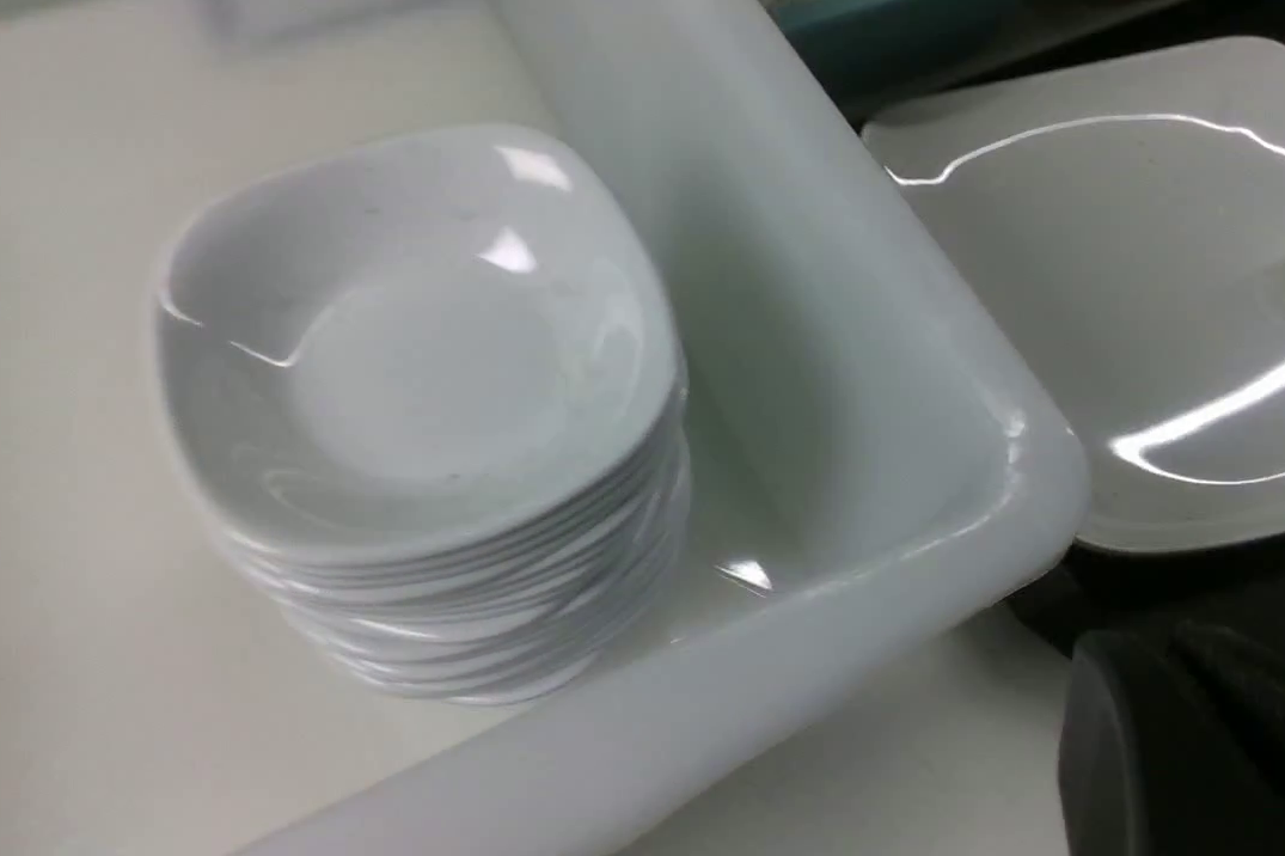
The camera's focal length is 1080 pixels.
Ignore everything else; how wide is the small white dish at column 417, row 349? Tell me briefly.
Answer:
The small white dish at column 417, row 349: about 0.127 m.
